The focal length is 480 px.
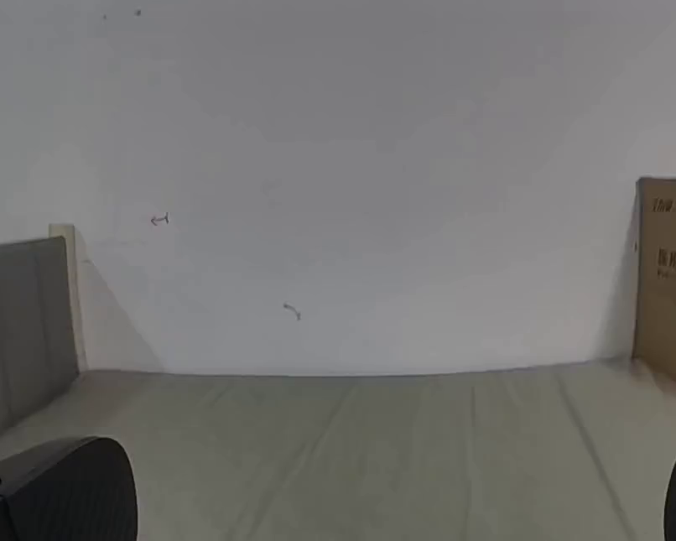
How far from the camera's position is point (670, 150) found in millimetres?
1051

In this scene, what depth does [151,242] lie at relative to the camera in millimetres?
1144

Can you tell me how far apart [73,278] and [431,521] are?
103.0 cm

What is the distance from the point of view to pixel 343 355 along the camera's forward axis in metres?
1.171

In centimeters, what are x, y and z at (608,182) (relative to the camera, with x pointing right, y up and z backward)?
(70.0, 21.9, -108.4)

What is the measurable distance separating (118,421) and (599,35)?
145.7 cm

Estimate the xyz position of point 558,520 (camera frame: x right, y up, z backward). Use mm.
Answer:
(282, -349, -545)

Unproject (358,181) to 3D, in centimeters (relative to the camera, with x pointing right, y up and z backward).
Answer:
(4.7, 21.0, -111.1)

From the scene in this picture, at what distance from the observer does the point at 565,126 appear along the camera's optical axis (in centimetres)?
106.6

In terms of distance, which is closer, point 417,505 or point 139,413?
point 417,505

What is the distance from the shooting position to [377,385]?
1.091 m

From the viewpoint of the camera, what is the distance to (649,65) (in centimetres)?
101.3

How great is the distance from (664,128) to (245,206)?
1.131 metres

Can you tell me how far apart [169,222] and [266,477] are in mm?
679

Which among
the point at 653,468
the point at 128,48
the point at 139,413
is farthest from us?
the point at 128,48

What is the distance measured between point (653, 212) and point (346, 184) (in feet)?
2.605

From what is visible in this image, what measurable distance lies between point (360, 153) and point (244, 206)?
1.003ft

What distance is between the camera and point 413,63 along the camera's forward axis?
1.061 metres

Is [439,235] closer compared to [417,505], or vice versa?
[417,505]

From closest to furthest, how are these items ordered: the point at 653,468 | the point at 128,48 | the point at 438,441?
the point at 653,468 → the point at 438,441 → the point at 128,48

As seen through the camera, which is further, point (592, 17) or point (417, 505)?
point (592, 17)

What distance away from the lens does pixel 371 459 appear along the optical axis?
2.500 ft

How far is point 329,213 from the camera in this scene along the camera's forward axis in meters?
1.124
